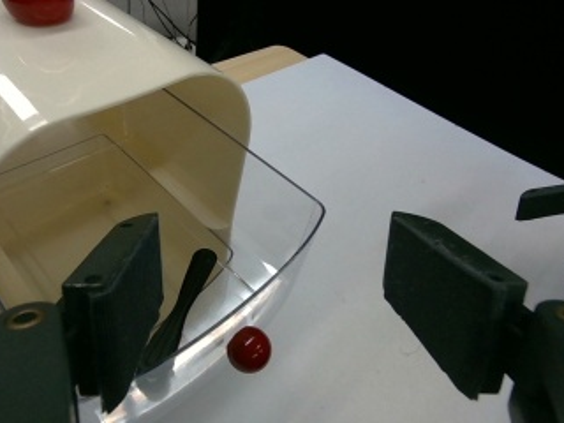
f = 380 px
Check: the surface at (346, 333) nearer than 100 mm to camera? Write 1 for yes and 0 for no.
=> 0
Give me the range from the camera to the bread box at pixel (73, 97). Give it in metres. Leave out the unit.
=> 0.110
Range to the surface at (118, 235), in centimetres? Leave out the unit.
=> 8.2
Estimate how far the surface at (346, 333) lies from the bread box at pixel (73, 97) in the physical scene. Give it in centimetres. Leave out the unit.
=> 27.0
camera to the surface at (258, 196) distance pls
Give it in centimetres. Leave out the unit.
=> 19.9
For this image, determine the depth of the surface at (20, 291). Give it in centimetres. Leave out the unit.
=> 17.2
